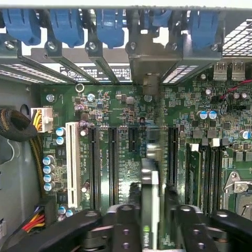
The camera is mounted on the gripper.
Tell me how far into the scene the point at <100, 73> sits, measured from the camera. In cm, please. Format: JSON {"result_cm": 16.8}
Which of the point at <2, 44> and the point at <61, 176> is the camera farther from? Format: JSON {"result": "point at <61, 176>"}
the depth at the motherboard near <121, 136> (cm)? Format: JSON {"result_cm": 21.7}
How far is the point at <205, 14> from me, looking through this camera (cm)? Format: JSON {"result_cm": 8.4}
